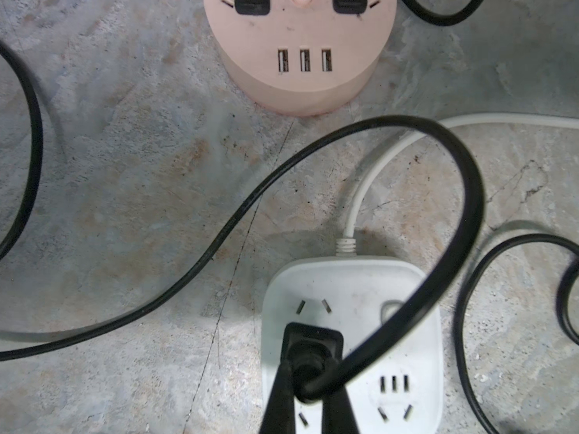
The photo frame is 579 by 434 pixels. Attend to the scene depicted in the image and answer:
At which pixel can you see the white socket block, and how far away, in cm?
(352, 283), 13.6 cm

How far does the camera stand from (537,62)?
172 mm

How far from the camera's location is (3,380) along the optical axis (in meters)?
0.165

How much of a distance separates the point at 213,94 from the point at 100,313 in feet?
0.473

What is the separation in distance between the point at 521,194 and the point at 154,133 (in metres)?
0.245

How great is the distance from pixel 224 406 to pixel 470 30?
0.282 m

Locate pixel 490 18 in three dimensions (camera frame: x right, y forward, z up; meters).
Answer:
(0.140, 0.174, 0.129)

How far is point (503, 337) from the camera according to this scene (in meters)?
0.162

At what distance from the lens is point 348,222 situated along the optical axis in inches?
5.99

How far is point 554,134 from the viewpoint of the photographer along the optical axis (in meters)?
0.169

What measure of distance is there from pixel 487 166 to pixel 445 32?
0.091 m

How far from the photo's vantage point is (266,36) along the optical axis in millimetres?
145

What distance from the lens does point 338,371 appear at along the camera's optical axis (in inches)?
2.75

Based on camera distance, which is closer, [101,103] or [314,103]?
[314,103]

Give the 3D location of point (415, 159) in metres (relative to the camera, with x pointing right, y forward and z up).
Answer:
(0.084, 0.169, 0.036)

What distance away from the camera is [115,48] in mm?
176

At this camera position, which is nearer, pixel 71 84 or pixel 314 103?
pixel 314 103
